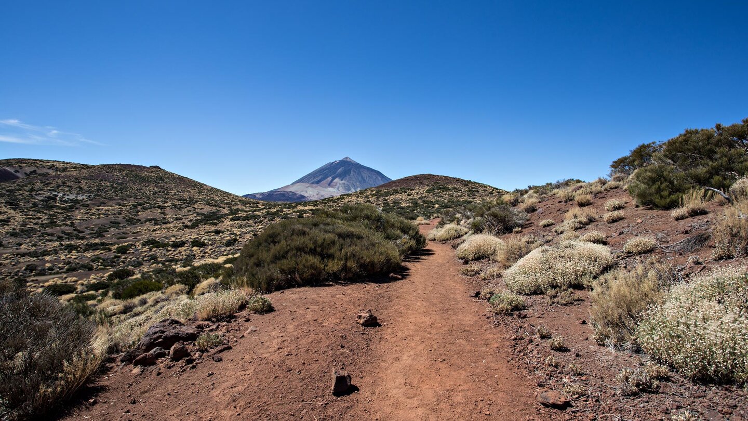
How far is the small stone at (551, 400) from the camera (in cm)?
348.0
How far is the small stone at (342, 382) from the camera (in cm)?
392.6
